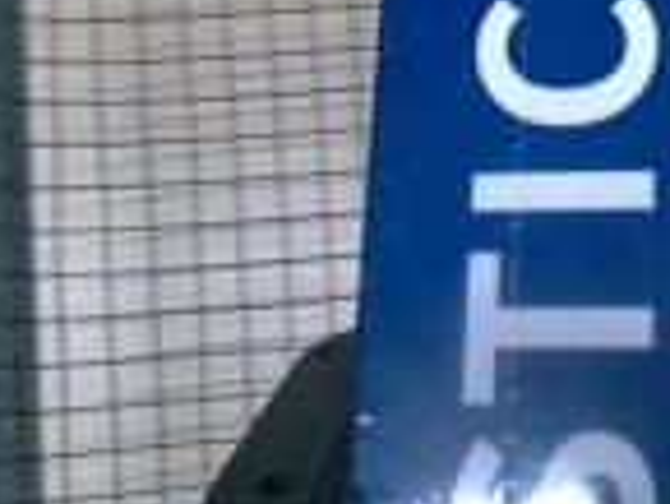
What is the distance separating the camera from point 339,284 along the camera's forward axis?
338 mm

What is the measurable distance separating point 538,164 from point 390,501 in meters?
0.03

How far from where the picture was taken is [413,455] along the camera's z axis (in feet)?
0.24

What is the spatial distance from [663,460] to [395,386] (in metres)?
0.02

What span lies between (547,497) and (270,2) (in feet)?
1.00

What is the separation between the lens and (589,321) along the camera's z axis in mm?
73

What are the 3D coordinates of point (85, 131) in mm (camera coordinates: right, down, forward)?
(-79, -38, 357)

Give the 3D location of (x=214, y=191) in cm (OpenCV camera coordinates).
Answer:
(-3.7, -1.9, 34.9)

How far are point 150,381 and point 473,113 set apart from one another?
275mm

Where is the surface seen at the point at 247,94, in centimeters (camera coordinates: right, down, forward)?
(-2.7, -5.2, 35.3)

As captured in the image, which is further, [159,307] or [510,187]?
[159,307]

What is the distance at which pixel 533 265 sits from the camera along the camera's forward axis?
7.5 centimetres

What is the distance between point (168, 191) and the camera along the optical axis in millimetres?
351

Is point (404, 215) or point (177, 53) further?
point (177, 53)

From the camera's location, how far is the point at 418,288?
78 millimetres

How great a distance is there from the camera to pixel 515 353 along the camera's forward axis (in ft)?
0.24

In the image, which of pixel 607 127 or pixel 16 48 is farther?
pixel 16 48

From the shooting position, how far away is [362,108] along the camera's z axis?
0.35m

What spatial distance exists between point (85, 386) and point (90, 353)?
0.01m

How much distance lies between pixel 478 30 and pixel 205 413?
27.1 cm

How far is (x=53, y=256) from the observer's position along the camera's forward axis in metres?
0.35
